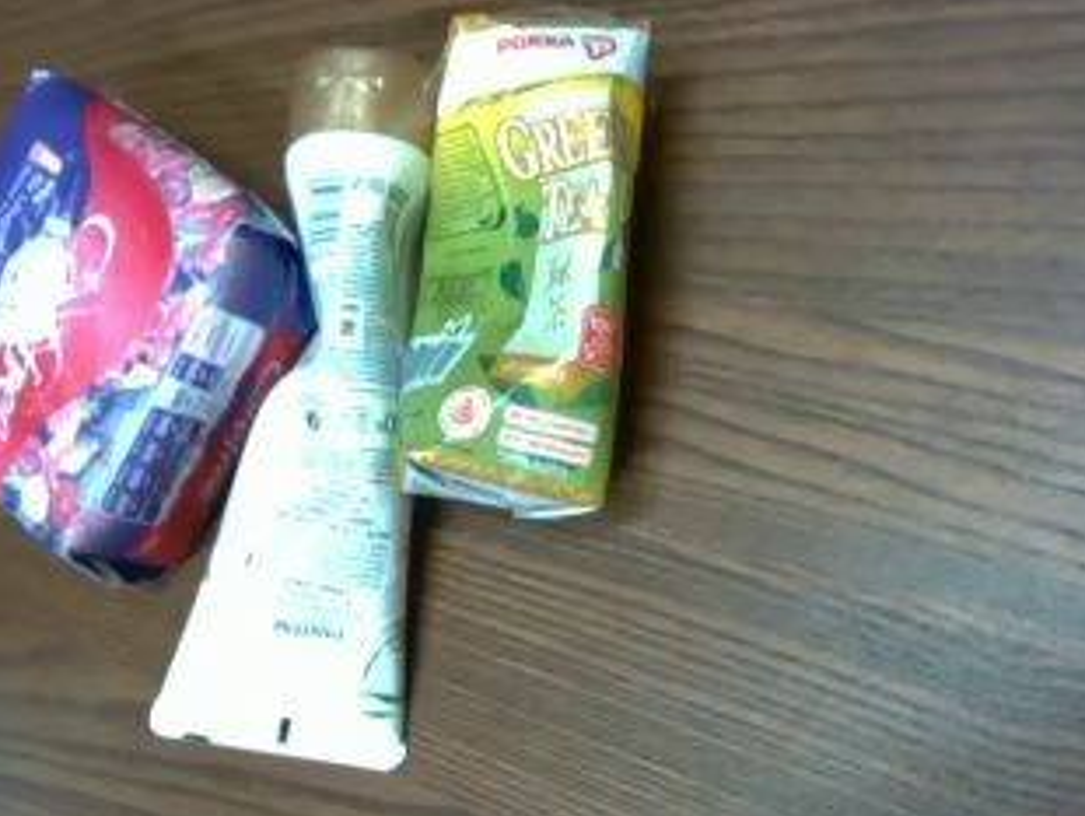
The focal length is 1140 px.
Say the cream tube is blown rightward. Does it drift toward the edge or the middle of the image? The middle
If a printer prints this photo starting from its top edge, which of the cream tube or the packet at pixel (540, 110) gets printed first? The packet
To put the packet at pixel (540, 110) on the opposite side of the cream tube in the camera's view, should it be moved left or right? Left
